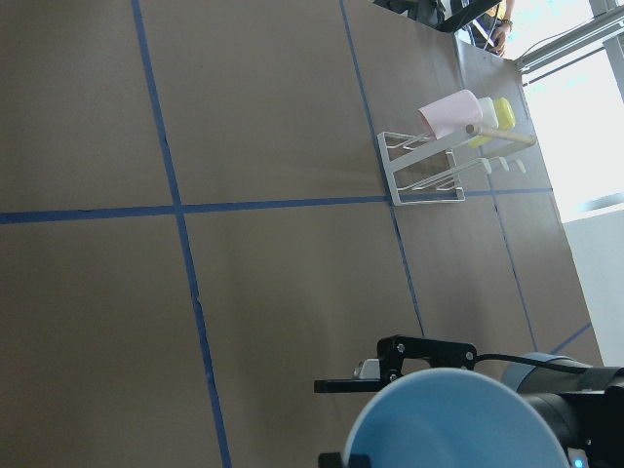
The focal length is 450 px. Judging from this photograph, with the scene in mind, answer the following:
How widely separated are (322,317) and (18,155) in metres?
0.39

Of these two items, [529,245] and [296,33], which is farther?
[529,245]

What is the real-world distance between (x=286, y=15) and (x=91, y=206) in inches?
17.74

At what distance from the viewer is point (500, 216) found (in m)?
1.06

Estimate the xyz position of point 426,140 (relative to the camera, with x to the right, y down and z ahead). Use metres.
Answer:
(0.228, -0.192, 0.906)

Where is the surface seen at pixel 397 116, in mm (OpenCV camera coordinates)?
(161, -228, 859)

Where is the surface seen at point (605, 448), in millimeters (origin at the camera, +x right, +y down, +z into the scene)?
(212, 153, 325)

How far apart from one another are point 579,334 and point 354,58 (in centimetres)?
95.3

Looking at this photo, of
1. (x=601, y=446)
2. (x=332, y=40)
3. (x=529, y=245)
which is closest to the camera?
(x=601, y=446)

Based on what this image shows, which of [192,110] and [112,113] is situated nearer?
[112,113]

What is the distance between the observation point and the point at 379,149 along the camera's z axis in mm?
797

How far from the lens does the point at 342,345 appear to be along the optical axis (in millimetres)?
629

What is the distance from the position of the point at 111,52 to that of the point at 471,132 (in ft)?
1.59

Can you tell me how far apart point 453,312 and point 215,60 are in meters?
0.58

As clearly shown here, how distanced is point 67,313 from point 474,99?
0.64m

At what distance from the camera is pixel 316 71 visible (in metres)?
0.73

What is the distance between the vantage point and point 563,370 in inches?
16.64

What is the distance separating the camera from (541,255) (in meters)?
1.16

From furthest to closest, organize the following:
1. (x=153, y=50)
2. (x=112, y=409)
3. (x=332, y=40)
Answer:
(x=332, y=40)
(x=153, y=50)
(x=112, y=409)

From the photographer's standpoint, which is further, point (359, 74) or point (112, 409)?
point (359, 74)

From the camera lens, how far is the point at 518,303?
101.1 centimetres

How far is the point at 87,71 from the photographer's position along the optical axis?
47.7 cm

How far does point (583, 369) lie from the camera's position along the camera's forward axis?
0.41m
